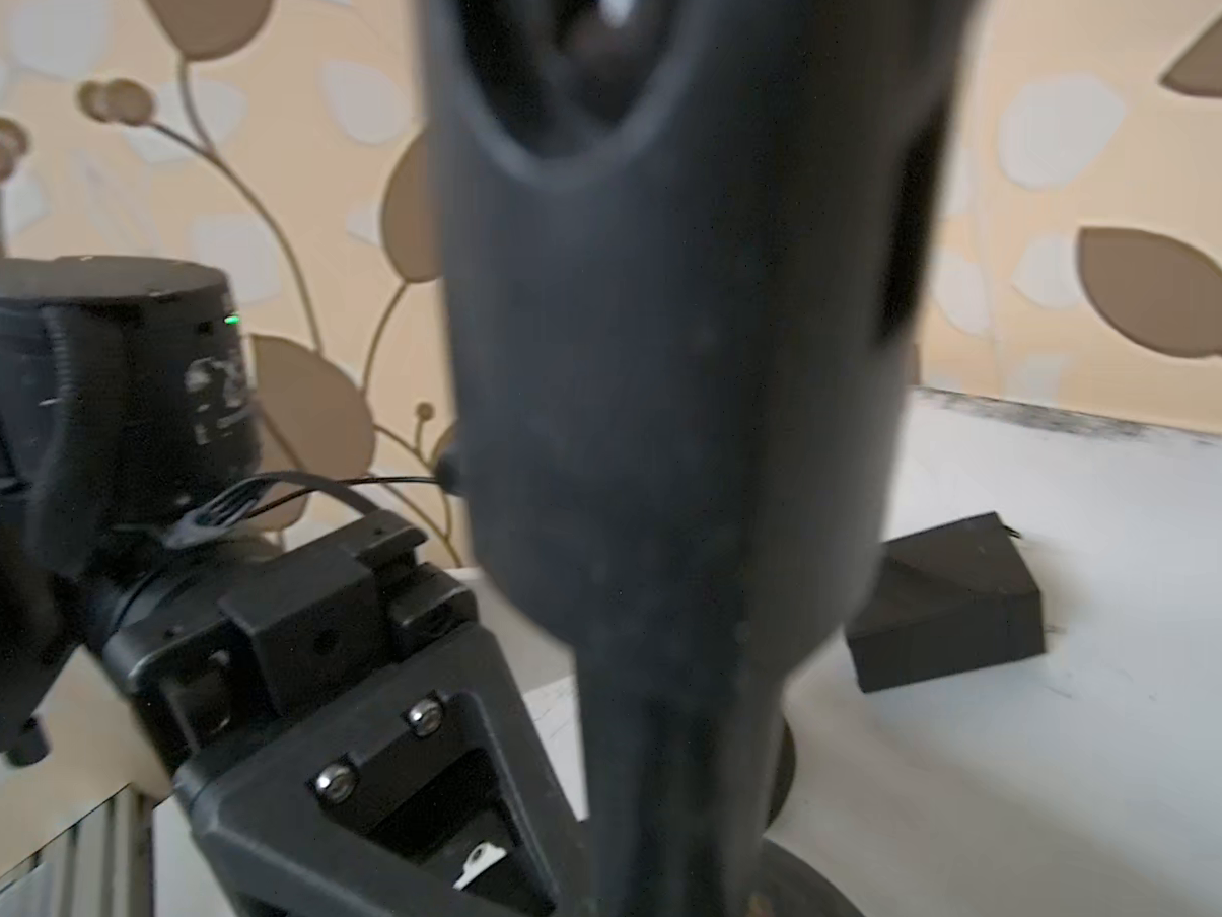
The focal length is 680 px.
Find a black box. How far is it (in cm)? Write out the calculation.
Pixel: (952, 616)
Edge pixels: (922, 532), (957, 672)
Size in the image = sqrt((957 - 922)^2 + (672 - 532)^2) = 144 px
Real size ≈ 7.8 cm
Distance from the camera = focal length * real size / size in the image = 680 * 7.8 / 144 = 36.8 cm
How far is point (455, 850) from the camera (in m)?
0.152
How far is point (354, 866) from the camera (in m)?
0.130
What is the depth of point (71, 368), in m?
0.168
